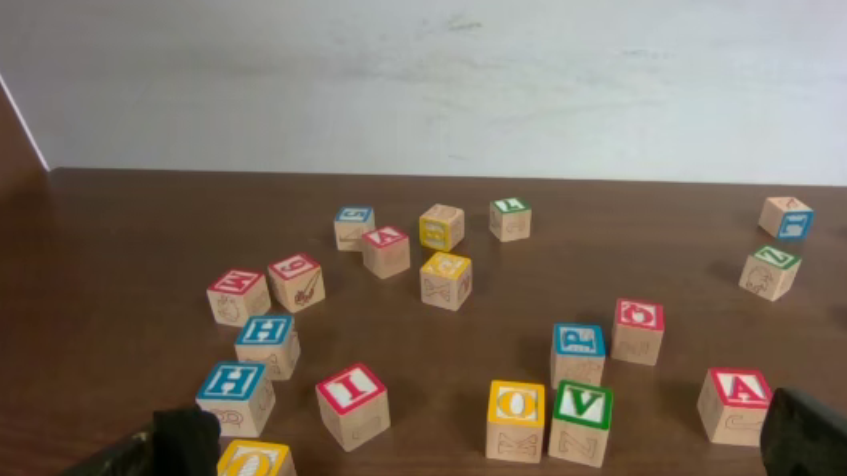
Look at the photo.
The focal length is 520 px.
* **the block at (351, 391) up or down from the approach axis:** Down.
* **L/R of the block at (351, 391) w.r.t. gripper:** Left.
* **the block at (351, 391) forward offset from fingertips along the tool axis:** 151 millimeters.
